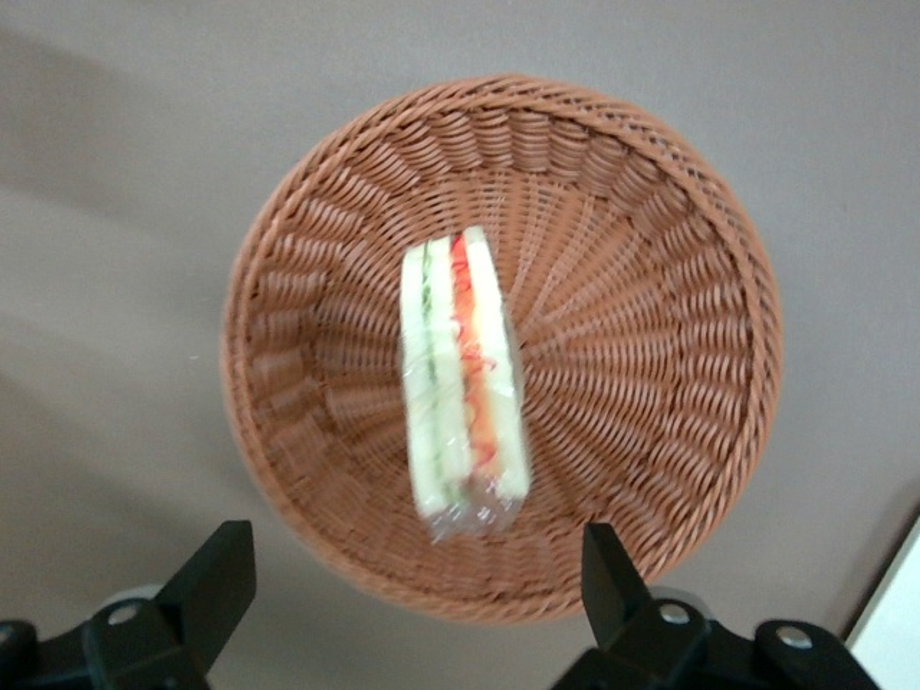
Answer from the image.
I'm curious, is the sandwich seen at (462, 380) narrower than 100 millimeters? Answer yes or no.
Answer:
yes
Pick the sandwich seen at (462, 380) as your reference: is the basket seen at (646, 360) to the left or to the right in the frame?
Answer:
right
